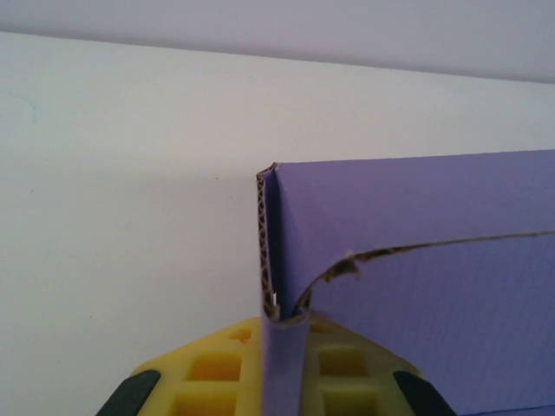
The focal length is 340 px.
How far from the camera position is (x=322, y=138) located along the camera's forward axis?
360 millimetres

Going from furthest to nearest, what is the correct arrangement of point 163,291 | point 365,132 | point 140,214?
point 365,132
point 140,214
point 163,291

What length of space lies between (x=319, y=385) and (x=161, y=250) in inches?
8.37

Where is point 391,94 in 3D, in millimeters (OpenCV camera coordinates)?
(151, -147, 436)

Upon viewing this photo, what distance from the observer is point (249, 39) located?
0.43 meters

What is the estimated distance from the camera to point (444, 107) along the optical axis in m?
0.44

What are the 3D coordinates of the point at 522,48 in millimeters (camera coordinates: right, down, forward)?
(350, -224, 475)

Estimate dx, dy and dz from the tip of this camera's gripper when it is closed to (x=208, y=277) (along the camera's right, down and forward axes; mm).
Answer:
(-49, 16, 151)

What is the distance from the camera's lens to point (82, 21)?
0.39m

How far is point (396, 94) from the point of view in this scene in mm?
438

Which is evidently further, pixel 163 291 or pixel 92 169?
pixel 92 169

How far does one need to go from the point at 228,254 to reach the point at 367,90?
0.30m

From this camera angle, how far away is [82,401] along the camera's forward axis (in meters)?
0.19

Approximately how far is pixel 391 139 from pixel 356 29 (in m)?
0.16

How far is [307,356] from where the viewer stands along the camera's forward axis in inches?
2.73

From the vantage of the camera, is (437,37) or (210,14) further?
(437,37)

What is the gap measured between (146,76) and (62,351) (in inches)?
11.61

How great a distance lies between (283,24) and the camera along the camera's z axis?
41.6 centimetres

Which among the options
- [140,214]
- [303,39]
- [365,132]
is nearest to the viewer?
[140,214]

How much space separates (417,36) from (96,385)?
19.90 inches

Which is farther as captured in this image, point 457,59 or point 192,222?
point 457,59

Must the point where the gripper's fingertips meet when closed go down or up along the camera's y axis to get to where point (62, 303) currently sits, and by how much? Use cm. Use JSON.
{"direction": "down", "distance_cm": 2.7}

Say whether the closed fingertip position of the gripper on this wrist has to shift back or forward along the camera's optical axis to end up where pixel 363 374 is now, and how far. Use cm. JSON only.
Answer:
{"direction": "back", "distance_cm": 2.9}

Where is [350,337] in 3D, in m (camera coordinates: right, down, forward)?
(0.017, 0.029, 0.077)

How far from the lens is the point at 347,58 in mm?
461

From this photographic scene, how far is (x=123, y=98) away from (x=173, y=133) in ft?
0.25

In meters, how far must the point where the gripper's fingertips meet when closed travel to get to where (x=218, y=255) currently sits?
0.17
